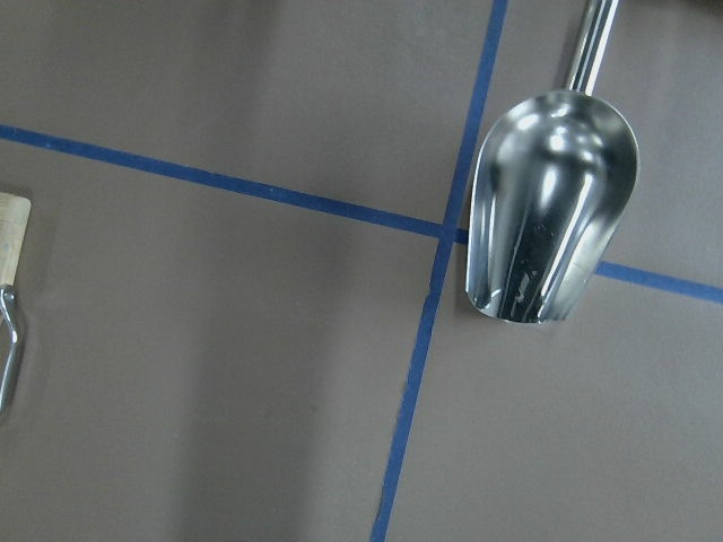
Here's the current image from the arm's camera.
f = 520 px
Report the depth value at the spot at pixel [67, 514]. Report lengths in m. 0.363 m.
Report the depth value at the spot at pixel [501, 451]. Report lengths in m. 0.357 m.
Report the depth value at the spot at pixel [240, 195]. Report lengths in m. 0.365 m.
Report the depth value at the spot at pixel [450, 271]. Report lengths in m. 0.360 m.
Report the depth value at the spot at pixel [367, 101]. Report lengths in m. 0.364 m.
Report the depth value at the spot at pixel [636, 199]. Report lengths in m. 0.358 m.
